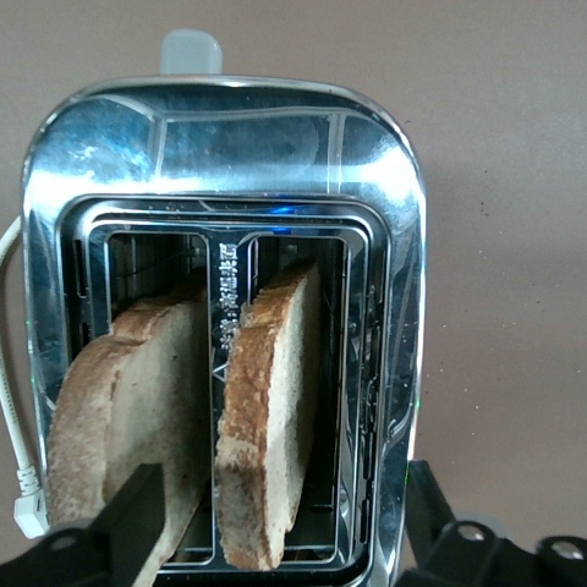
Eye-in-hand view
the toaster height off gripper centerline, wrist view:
up by 0.10 metres
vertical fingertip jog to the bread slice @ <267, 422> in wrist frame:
up by 0.03 metres
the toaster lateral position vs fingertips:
left by 0.04 metres
